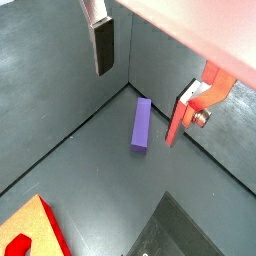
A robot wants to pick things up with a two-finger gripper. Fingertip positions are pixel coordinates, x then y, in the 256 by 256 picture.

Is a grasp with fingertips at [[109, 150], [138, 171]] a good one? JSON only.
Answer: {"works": false, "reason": "misses"}

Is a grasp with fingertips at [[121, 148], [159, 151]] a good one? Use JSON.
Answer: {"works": false, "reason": "off_balance"}

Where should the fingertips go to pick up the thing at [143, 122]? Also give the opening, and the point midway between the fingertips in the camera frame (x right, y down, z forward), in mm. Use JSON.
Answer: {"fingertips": [[129, 123], [153, 128]], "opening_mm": 53, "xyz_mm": [37, -5, 349]}

